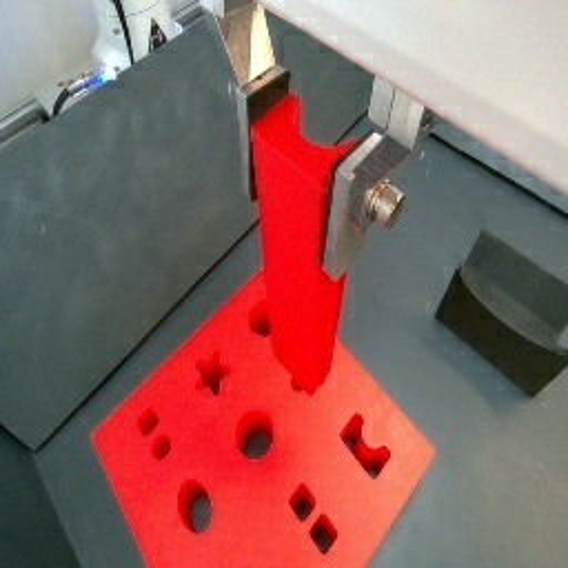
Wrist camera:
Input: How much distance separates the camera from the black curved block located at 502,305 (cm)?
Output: 42.1 centimetres
